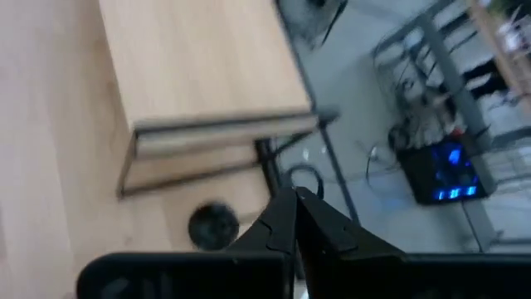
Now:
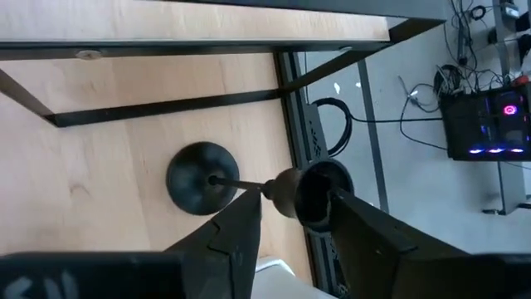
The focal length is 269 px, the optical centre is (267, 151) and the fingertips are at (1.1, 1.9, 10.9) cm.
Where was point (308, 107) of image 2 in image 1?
[283, 177]
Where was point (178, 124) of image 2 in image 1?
[194, 192]
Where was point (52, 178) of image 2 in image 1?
[114, 234]
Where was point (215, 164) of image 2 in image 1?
[221, 218]
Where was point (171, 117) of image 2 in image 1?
[189, 187]
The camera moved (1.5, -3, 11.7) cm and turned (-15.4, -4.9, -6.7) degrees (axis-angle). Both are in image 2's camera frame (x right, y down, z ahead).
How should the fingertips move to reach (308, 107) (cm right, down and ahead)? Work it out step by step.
In image 1: (283, 177)
Lens distortion: small
With the camera's turn undone = (283, 177) rotated by (15.4, 4.9, 6.7) degrees = (308, 107)
Disparity in x = 308 − 308 = 0 px, too small to triangulate
Depth ≈ 29.6 cm
Right of the camera = (x − centre x) × depth ÷ focal length = (308 − 267) × 29.6 ÷ 269 = 4.5 cm
Down from the camera = (y − centre y) × depth ÷ focal length = (107 − 151) × 29.6 ÷ 269 = -4.8 cm
Offset = (right, down, depth) − fingertips = (4.5, -4.8, 29.6) − (1.1, 1.9, 10.9) = (3.4, -6.7, 18.7) cm
Would closing now pinch that exact spot? no
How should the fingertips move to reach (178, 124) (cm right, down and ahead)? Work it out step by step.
In image 1: (194, 192)
Lens distortion: small
With the camera's turn undone = (194, 192) rotated by (15.4, 4.9, 6.7) degrees = (218, 112)
Disparity in x = 218 − 178 = 40 px
Pixels from centre = 218 − 267 = -49 px
Depth = (focal length × move right − pixels from centre × move ahead) ÷ disparity = (269 × 1.5 − (-49) × 11.7) ÷ 40 = (403.5 − (-573.3)) ÷ 40 = 976.8 ÷ 40 = 24.4 cm
Right of the camera = (x − centre x) × depth ÷ focal length = (178 − 267) × 24.4 ÷ 269 = -8.1 cm
Down from the camera = (y − centre y) × depth ÷ focal length = (124 − 151) × 24.4 ÷ 269 = -2.4 cm
Offset = (right, down, depth) − fingertips = (-8.1, -2.4, 24.4) − (1.1, 1.9, 10.9) = (-9.2, -4.3, 13.5) cm
Would closing now pinch that exact spot? no
